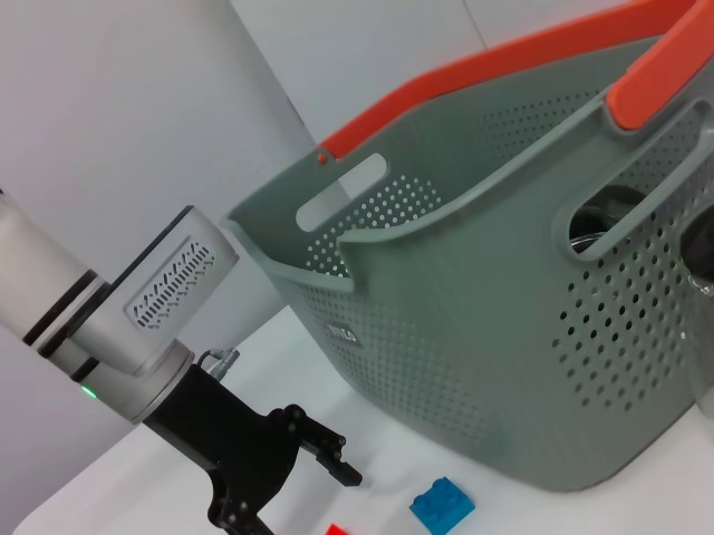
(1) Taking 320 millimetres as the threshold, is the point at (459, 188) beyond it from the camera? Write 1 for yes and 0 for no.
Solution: 1
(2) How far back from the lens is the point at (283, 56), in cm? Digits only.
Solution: 84.4
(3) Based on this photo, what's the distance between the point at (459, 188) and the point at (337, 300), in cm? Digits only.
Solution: 30.1
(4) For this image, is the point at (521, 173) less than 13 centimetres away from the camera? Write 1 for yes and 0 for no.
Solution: 0
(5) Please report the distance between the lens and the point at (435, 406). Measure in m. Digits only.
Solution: 0.425
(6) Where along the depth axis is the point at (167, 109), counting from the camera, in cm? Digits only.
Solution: 82.7
